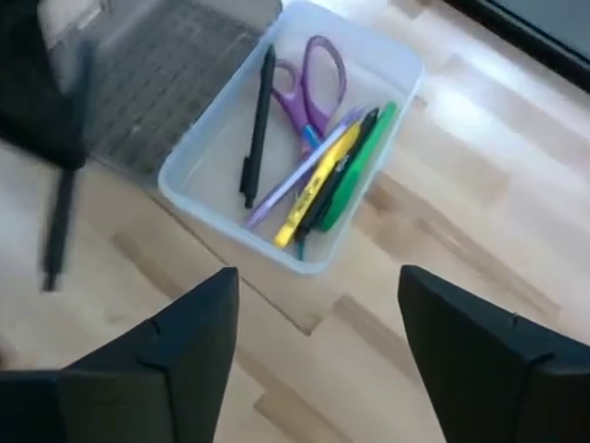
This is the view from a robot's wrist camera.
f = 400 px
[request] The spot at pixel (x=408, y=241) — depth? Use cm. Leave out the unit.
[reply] 31.4
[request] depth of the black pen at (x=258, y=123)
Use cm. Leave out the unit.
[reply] 32.1
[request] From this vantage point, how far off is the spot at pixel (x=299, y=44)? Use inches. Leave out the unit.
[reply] 14.5
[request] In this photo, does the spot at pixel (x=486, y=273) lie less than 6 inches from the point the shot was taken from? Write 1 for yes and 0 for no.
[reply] 0
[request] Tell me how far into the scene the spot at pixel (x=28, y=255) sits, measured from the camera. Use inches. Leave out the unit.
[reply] 11.2
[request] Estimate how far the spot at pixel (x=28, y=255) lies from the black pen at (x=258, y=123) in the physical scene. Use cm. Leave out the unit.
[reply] 19.5
